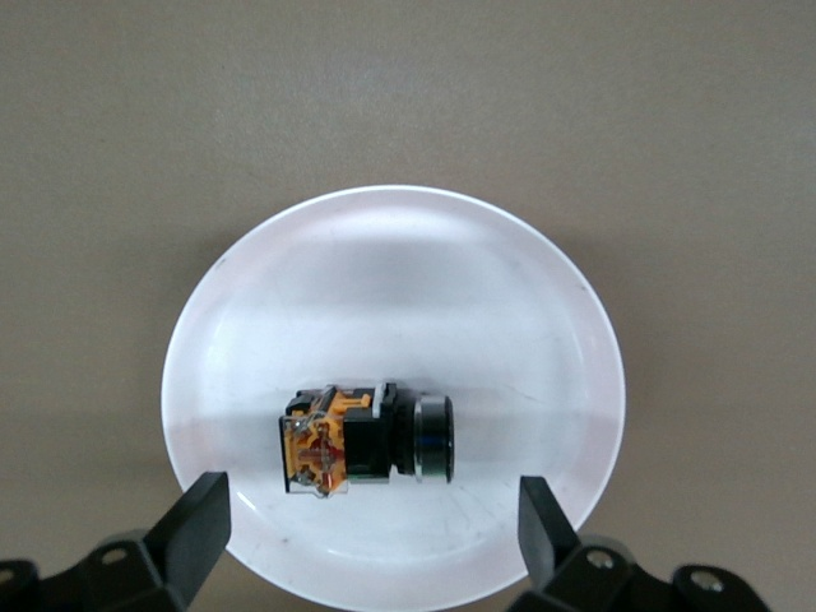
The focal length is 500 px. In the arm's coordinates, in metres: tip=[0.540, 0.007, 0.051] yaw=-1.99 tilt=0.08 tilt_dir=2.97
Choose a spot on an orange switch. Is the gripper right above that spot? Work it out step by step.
Orange switch: pixel (364, 437)
Spot straight below the gripper: (380, 451)
Offset right in the image ≈ -0.006 m
Offset up in the image ≈ 0.006 m
Image right, in the arm's axes = (cos(yaw), sin(yaw)) = (cos(-1.99), sin(-1.99)) = (-0.407, -0.913)
Image up, in the arm's axes = (-sin(yaw), cos(yaw)) = (0.913, -0.407)
Move = offset right * image right + offset up * image up = -0.006 * (-0.407, -0.913) + 0.006 * (0.913, -0.407) = (0.008, 0.003) m
New position = tip + move = (0.540, 0.007) + (0.008, 0.003) = (0.548, 0.010) m
Length of the move = sqrt(0.008^2 + 0.003^2) = 0.009 m
Lined up (within 0.02 m)? 0.009 < 0.02, so yes
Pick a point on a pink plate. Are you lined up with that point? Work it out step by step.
Pink plate: pixel (383, 255)
Spot straight below the gripper: (380, 451)
Offset right in the image ≈ 0.002 m
Offset up in the image ≈ 0.072 m
Image right, in the arm's axes = (cos(yaw), sin(yaw)) = (cos(-1.99), sin(-1.99)) = (-0.407, -0.913)
Image up, in the arm's axes = (-sin(yaw), cos(yaw)) = (0.913, -0.407)
Move = offset right * image right + offset up * image up = 0.002 * (-0.407, -0.913) + 0.072 * (0.913, -0.407) = (0.065, -0.031) m
New position = tip + move = (0.540, 0.007) + (0.065, -0.031) = (0.605, -0.024) m
Length of the move = sqrt(0.065^2 + (-0.031)^2) = 0.072 m
Lined up (within 0.02 m)? 0.072 >= 0.02, so no
